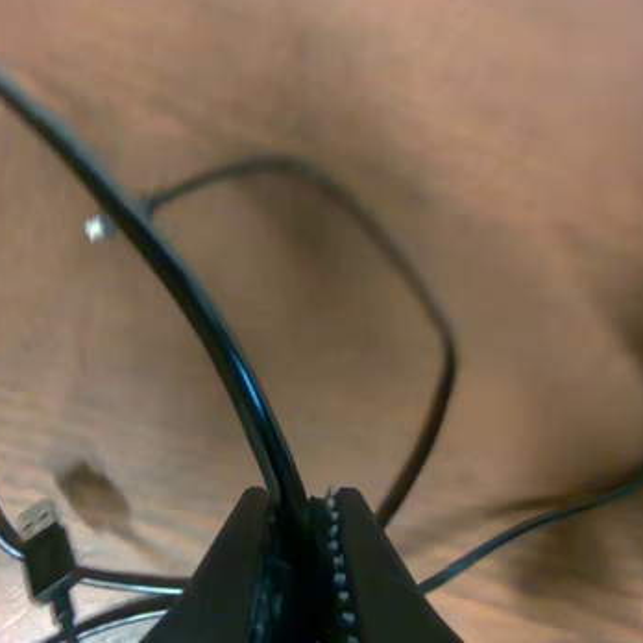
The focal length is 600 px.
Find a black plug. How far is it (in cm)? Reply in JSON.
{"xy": [48, 557], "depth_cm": 22.5}
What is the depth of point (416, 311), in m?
0.275
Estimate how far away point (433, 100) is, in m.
0.306
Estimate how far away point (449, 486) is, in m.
0.259
